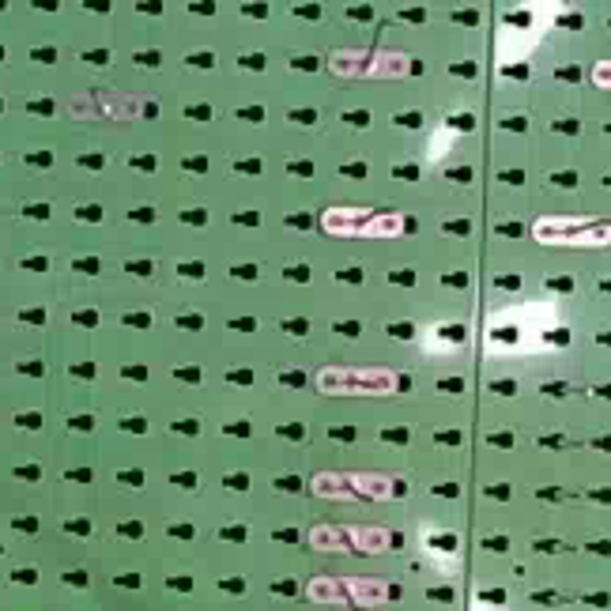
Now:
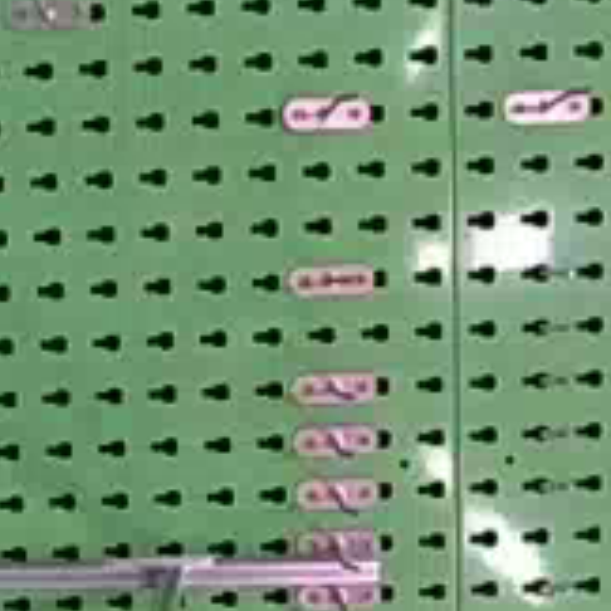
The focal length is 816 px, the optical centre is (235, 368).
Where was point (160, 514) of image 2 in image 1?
[171, 598]
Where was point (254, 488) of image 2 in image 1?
[265, 579]
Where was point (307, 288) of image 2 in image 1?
[332, 386]
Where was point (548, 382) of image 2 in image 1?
[561, 496]
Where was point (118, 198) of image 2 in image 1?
[156, 286]
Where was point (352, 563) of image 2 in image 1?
out of view
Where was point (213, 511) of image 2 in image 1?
[223, 598]
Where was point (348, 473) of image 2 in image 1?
[360, 571]
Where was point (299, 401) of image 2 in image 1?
[316, 496]
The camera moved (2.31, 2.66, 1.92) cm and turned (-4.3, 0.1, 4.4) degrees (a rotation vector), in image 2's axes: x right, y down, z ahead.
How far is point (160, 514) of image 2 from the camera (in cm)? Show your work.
In image 1: (171, 598)
Lens distortion: small
Without the rotation = (171, 598) rotated by (4.3, -0.1, -4.4) degrees = (186, 537)
Parallax in x = 186 - 160 = 26 px
Pixels from centre = 186 - 235 = -49 px
Depth = (focal length * move right - pixels from centre * move ahead) / parallax = (816 * 2.31 - (-49) * 1.92) / 26 = (1884.96 - (-94.08)) / 26 = 1979.04 / 26 = 76.1 cm
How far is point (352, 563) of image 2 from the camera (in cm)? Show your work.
In image 1: out of view, so can't triangulate
Depth ~ 75.0 cm
